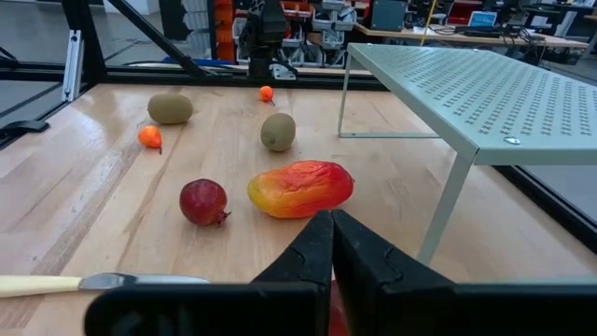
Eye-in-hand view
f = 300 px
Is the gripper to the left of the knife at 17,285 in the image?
No

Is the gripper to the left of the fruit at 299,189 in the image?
No

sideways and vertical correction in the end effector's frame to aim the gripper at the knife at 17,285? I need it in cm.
You'd move 24.3 cm left and 11.9 cm down.

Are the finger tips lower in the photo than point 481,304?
No.

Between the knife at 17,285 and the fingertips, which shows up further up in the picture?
The fingertips are further up in the picture.

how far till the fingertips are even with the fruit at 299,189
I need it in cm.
Around 20.0 cm forward.

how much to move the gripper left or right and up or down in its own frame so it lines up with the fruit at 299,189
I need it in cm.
Shift 1.2 cm left and 8.0 cm down.

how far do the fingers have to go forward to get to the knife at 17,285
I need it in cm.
Estimated 9.8 cm.

